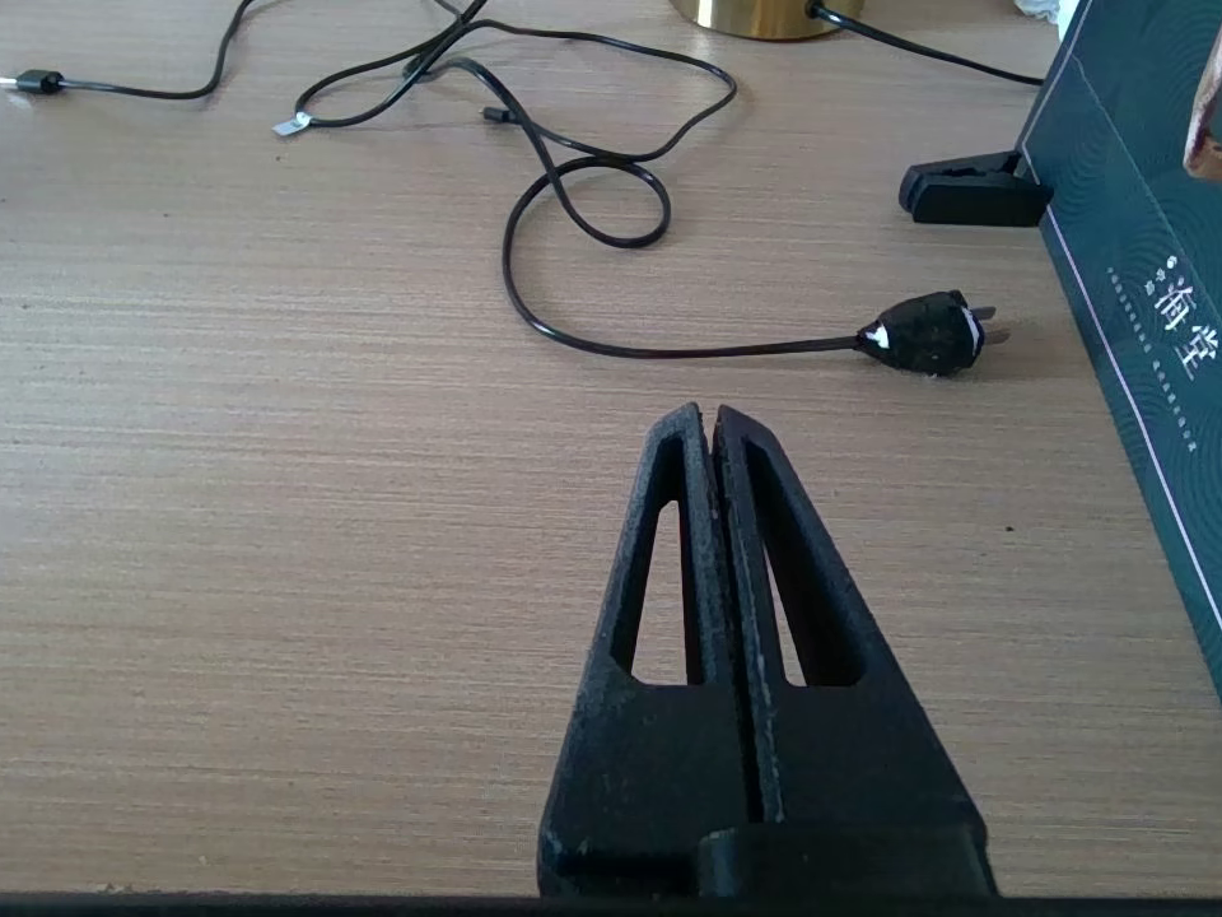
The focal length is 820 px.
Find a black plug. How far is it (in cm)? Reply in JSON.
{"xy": [927, 335], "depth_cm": 33.9}
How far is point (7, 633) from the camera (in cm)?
26.4
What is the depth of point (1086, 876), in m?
0.23
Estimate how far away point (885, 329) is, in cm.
33.7
